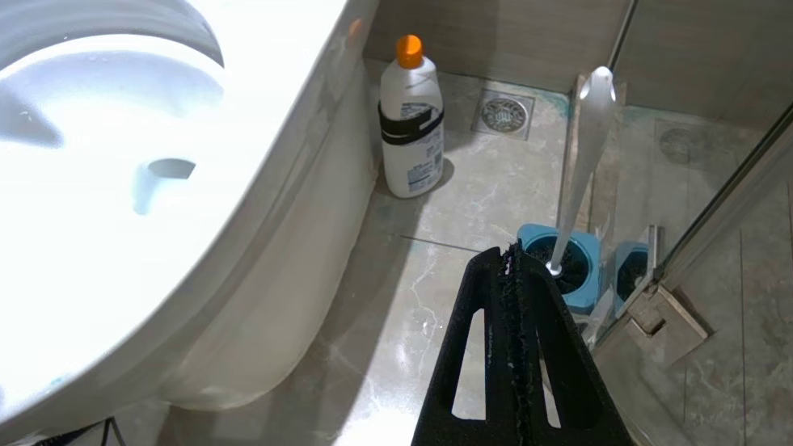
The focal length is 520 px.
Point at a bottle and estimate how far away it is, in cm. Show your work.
Pixel: (409, 122)
Edge pixels: (377, 119), (443, 113)
Span in the image = √((443 - 377)² + (119 - 113)²) = 66 px
True span ≈ 8.6 cm
Depth = focal length · true span / span in the image = 520 · 8.6 / 66 = 67.8 cm
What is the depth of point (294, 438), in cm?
65.5
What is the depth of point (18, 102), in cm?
48.6
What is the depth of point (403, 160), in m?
0.713
